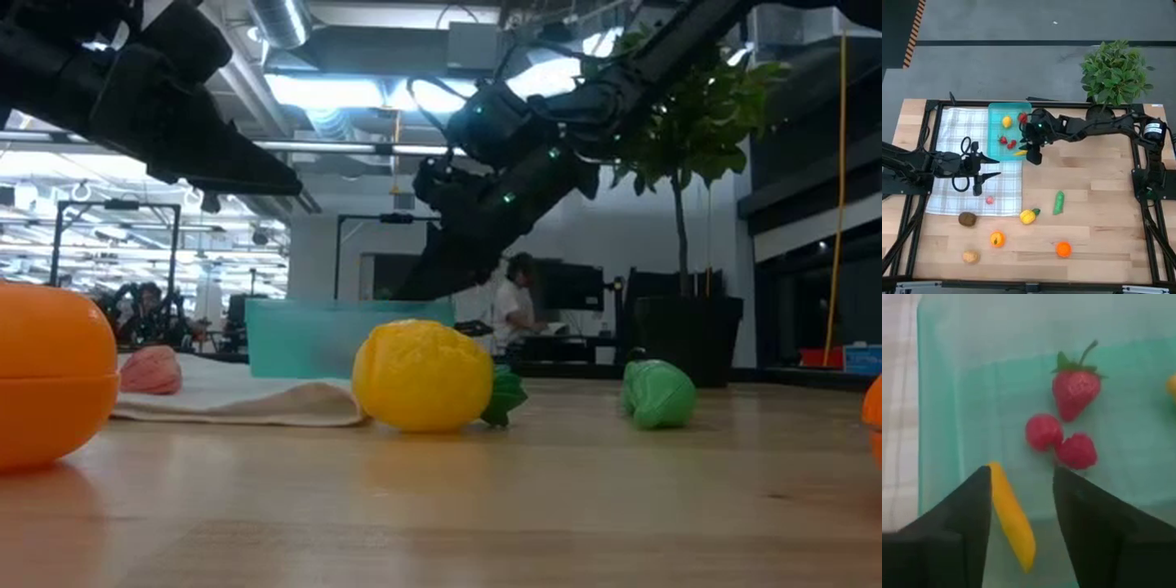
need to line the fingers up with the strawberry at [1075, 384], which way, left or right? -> Right!
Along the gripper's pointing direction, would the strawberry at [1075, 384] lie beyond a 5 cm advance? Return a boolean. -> true
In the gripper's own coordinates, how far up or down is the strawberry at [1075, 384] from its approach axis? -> The strawberry at [1075, 384] is 2.8 cm up.
